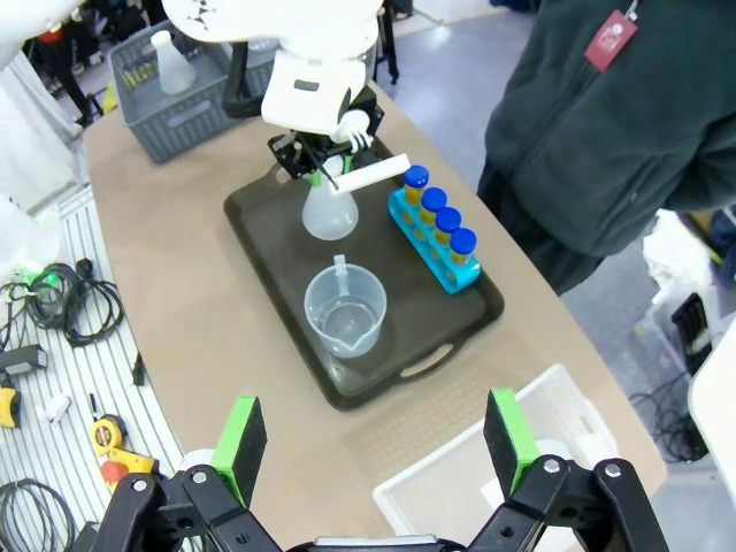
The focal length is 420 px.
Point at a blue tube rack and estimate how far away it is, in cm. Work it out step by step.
Pixel: (453, 276)
Endpoints: (398, 190), (468, 285)
Size in pixels = √((468 - 398)² + (285 - 190)²) = 118 px
True size ≈ 17.3 cm
Distance = focal length × true size / size in pixels = 420 × 17.3 / 118 = 61.6 cm
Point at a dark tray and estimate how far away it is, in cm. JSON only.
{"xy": [428, 321], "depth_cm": 59.3}
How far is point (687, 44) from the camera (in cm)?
31.1
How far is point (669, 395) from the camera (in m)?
1.392
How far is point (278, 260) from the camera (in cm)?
62.5
